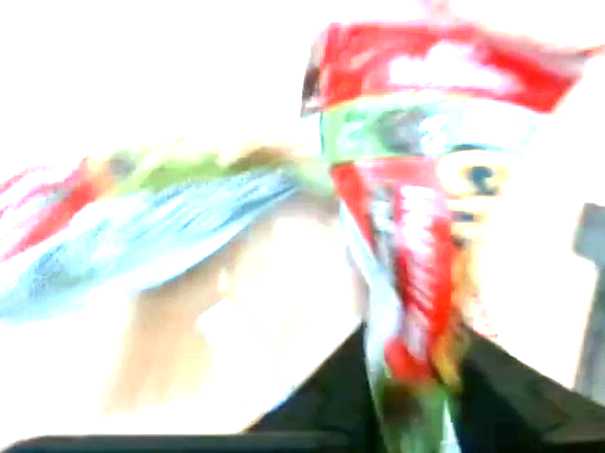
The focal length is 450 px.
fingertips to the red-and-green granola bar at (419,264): 3.9 cm
